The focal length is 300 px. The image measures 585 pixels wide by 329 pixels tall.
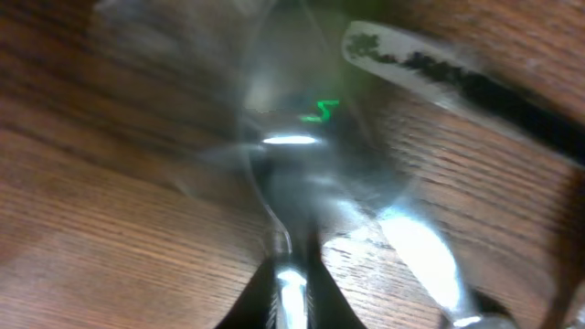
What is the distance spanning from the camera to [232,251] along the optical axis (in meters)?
0.093

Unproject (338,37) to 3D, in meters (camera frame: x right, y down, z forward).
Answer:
(0.011, -0.028, 0.065)

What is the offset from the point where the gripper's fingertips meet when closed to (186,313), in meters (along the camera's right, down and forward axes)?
(-0.037, 0.019, 0.011)

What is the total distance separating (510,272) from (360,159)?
68mm

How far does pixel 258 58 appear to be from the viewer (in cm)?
6.8

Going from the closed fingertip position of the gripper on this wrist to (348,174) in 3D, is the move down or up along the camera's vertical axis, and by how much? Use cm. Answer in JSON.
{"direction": "up", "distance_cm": 3.2}

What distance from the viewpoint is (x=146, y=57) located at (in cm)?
6.8

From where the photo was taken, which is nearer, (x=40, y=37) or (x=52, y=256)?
(x=40, y=37)

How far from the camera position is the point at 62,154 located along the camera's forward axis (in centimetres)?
7.9

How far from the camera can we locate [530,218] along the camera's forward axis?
87 mm

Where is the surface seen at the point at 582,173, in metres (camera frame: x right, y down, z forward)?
(0.080, 0.003, 0.081)

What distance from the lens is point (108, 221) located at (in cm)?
8.8

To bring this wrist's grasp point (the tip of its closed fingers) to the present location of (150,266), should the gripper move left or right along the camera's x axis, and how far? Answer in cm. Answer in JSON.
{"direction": "left", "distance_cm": 4.5}

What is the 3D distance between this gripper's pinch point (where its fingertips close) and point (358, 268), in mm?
23

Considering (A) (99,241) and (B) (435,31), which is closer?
(B) (435,31)

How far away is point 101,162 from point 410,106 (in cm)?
8.2

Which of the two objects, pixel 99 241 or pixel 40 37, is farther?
pixel 99 241

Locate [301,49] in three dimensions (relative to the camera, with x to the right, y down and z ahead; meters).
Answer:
(0.003, -0.026, 0.067)

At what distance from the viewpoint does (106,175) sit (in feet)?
0.267

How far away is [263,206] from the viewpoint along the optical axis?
0.281 ft

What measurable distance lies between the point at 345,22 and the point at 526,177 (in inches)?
2.59

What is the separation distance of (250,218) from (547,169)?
83 millimetres

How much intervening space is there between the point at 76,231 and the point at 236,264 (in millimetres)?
50

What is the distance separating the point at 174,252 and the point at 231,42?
2.60 inches

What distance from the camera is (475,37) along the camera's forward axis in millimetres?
66
